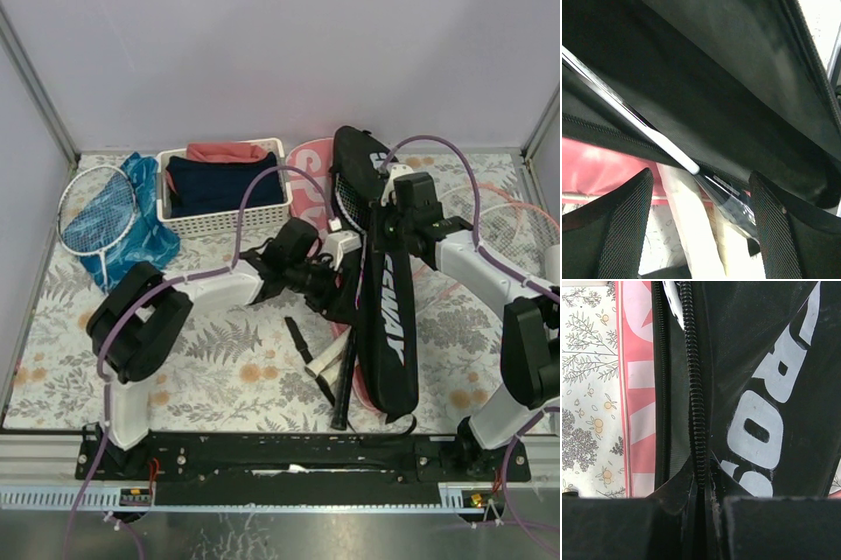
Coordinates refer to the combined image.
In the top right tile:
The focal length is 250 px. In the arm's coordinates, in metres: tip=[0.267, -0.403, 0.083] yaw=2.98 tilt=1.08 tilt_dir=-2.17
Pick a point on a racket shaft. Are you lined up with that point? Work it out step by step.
Racket shaft: pixel (632, 119)
Spot straight below the gripper: (661, 169)
Error right in the picture ≈ -0.025 m
Error up in the picture ≈ 0.035 m
Picture right, in the arm's axes = (cos(yaw), sin(yaw)) = (cos(2.98), sin(2.98)) = (-0.987, 0.161)
Picture up, in the arm's axes = (-sin(yaw), cos(yaw)) = (-0.161, -0.987)
Move = error right · picture right + error up · picture up = -0.025 · (-0.987, 0.161) + 0.035 · (-0.161, -0.987) = (0.019, -0.039) m
Goal = tip + move = (0.267, -0.403) + (0.019, -0.039) = (0.286, -0.442) m
Distance to move = √(0.019² + (-0.039)²) = 0.043 m
Lined up (within 0.02 m)? 0.043 ≥ 0.02, so no
